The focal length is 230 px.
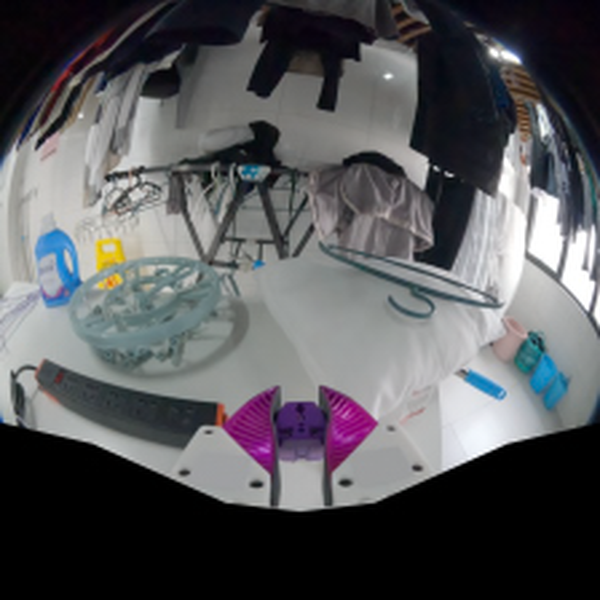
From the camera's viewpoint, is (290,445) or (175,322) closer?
(290,445)

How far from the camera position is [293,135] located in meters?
1.20

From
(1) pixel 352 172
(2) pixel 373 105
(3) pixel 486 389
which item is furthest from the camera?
(2) pixel 373 105

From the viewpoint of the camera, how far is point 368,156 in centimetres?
97.6

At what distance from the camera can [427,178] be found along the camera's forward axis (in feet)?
3.35

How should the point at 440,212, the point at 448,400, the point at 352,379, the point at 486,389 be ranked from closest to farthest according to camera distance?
1. the point at 352,379
2. the point at 486,389
3. the point at 440,212
4. the point at 448,400

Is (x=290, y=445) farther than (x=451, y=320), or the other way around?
(x=451, y=320)

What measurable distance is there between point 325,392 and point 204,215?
1.51 metres

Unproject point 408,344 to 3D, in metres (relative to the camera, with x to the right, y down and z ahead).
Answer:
(0.117, 0.049, 0.232)

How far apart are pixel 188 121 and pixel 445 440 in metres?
2.49

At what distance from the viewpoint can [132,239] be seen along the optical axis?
4.443 ft

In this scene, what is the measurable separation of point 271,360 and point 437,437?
0.28 meters

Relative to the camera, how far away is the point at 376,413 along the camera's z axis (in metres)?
0.20

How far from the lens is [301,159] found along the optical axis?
1299 millimetres

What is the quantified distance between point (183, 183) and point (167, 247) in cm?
73.7

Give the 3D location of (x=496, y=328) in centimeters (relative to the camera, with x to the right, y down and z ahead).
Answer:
(49.0, 7.2, 42.2)

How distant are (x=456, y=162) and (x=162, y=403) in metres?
1.22

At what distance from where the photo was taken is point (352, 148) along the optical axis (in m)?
1.30

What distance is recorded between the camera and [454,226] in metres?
0.97

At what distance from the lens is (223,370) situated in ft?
1.05

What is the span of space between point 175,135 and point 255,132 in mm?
609

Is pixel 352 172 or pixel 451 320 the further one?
pixel 352 172

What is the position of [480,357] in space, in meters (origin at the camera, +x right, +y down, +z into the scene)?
(1.768, 0.573, 1.722)
